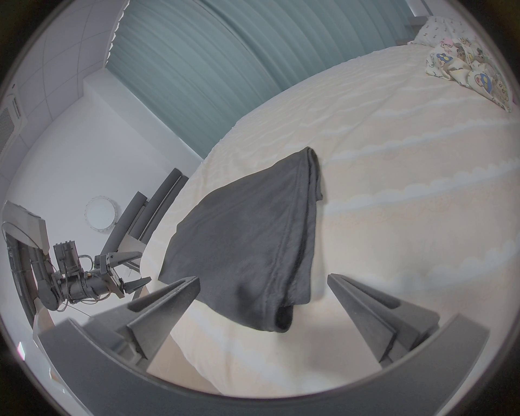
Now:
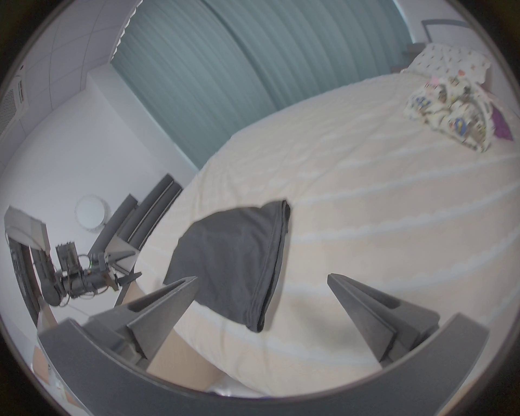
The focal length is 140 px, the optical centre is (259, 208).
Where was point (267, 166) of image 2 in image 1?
[279, 133]
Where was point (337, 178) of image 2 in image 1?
[376, 129]
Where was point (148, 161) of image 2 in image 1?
[153, 157]
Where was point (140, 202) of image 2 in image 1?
[149, 198]
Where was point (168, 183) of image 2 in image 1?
[177, 177]
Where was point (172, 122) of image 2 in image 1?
[175, 115]
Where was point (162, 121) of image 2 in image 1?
[165, 116]
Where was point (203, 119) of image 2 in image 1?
[206, 109]
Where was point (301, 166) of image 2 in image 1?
[323, 124]
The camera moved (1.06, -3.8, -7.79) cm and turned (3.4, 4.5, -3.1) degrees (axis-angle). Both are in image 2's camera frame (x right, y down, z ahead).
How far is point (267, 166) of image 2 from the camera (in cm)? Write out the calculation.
Match in image 1: (279, 133)
Lens distortion: too large to triangulate
Depth by eye ≈ 42.6 cm
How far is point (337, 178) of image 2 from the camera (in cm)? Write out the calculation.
Match in image 1: (376, 129)
Lens distortion: too large to triangulate
Depth by eye ≈ 24.1 cm
